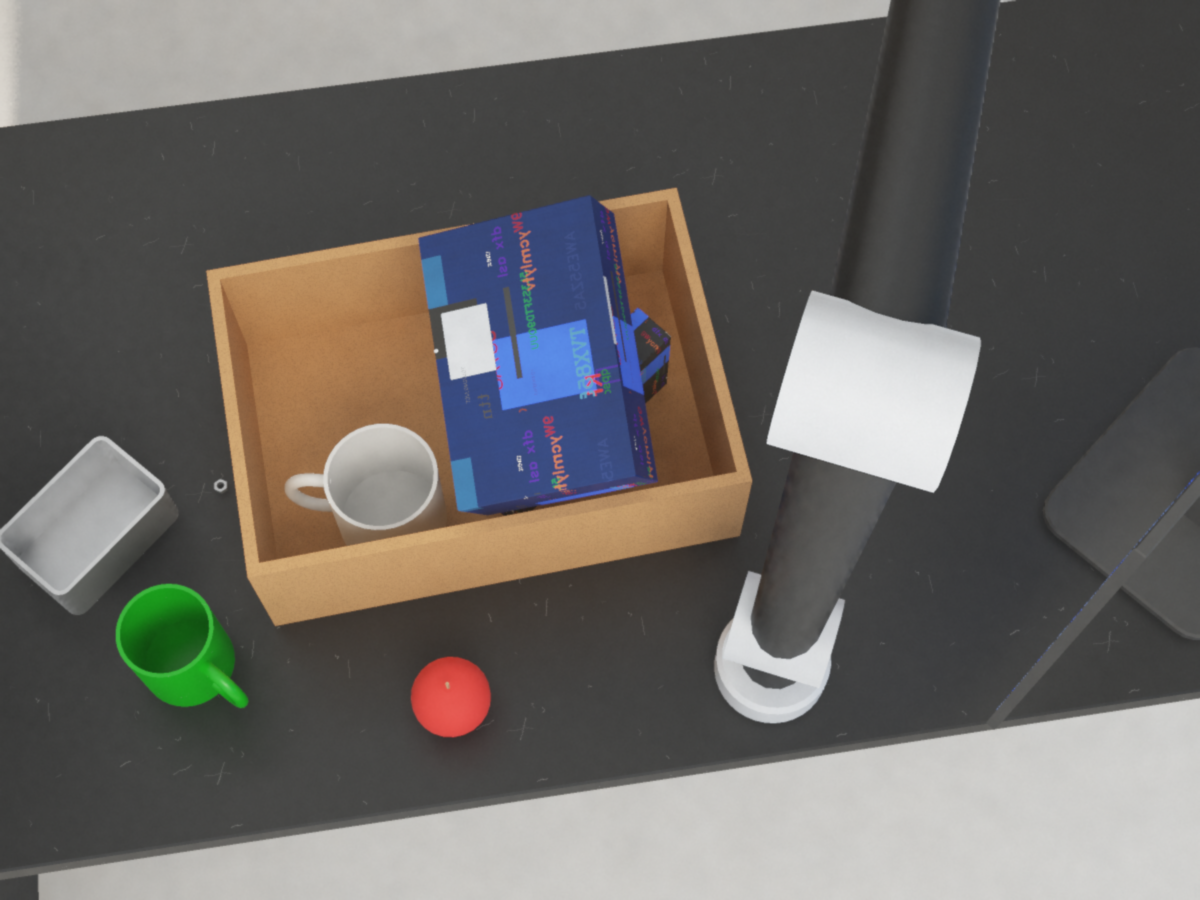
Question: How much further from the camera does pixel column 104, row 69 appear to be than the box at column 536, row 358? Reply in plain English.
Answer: Pixel column 104, row 69 is 1.15m farther back.

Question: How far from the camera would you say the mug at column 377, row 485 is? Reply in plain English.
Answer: Estimated at 1.43m.

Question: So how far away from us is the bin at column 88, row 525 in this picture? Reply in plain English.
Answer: It's roughly 1.42m from the lens.

